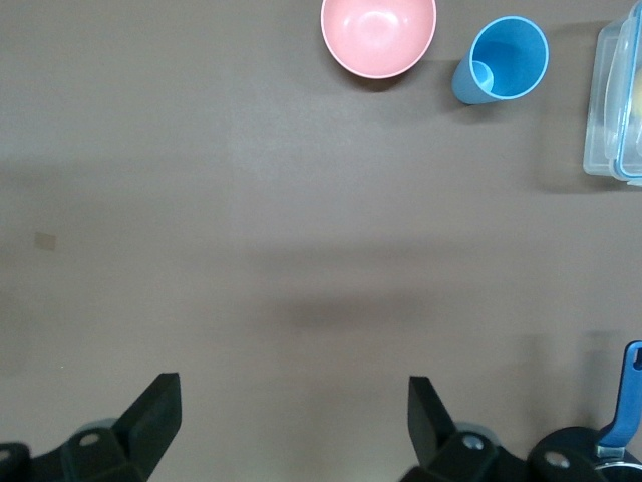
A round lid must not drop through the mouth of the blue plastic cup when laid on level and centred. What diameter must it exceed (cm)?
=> 7.7
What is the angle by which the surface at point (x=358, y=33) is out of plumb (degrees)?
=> 79
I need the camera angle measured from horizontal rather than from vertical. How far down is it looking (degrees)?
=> 81
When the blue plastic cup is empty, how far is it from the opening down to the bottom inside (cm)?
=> 10.1
